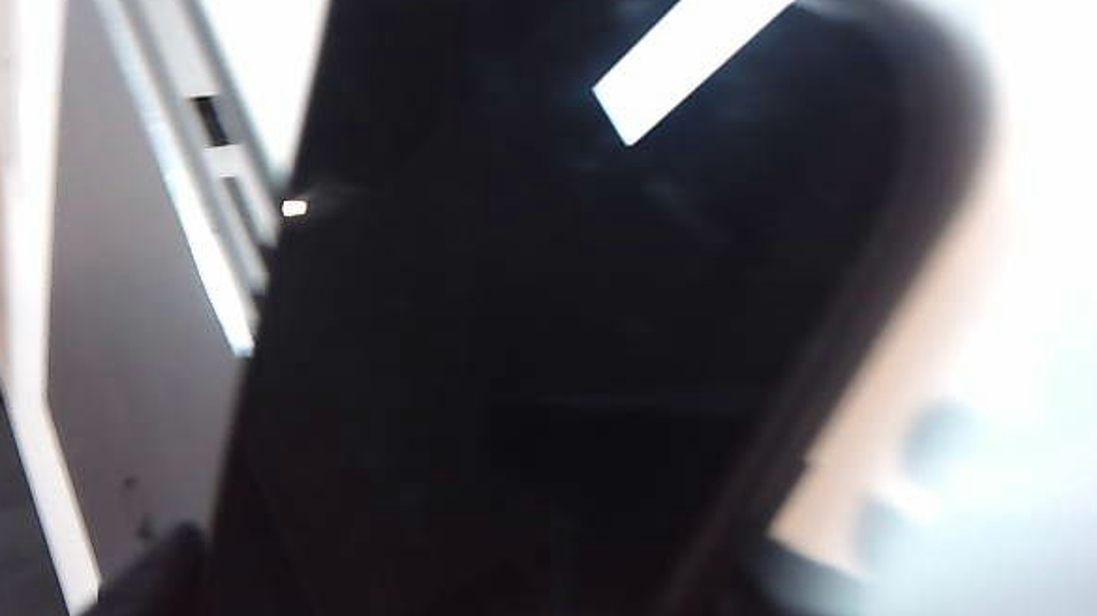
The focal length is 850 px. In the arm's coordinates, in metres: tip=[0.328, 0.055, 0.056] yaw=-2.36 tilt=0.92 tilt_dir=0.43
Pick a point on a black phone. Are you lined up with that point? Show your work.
Black phone: at (630, 166)
Where the gripper would land, going straight down: (525, 522)
Gap right in the image ~ 0.011 m
Gap up in the image ~ 0.045 m
Image right, in the arm's axes = (cos(yaw), sin(yaw)) = (cos(-2.36), sin(-2.36)) = (-0.710, -0.704)
Image up, in the arm's axes = (-sin(yaw), cos(yaw)) = (0.704, -0.710)
Move = gap right * image right + gap up * image up = 0.011 * (-0.710, -0.704) + 0.045 * (0.704, -0.710) = (0.024, -0.040) m
New position = tip + move = (0.328, 0.055) + (0.024, -0.040) = (0.352, 0.015) m
Distance to move = sqrt(0.024**2 + (-0.040)**2) = 0.047 m
Lined up (within 0.02 m)? 0.047 >= 0.02, so no
